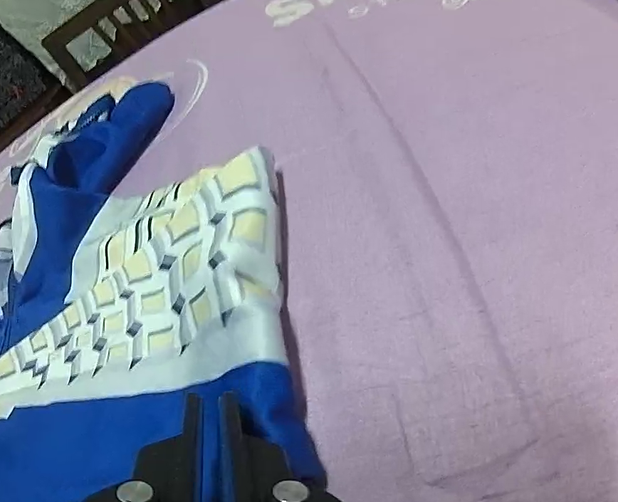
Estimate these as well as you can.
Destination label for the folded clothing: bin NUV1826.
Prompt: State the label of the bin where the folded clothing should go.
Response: NUV1826

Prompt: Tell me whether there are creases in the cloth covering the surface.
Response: Yes, there are creases.

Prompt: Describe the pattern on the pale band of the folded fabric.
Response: Cream and white blocks with dark accents

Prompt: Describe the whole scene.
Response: A blue and white patterned piece of fabric lies on a surface covered with a light purple cloth. Dark gripper fingers reach in from the bottom edge. A dark slatted wooden piece of furniture is visible in the upper left background.

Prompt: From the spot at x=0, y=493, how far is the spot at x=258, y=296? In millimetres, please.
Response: 154 millimeters

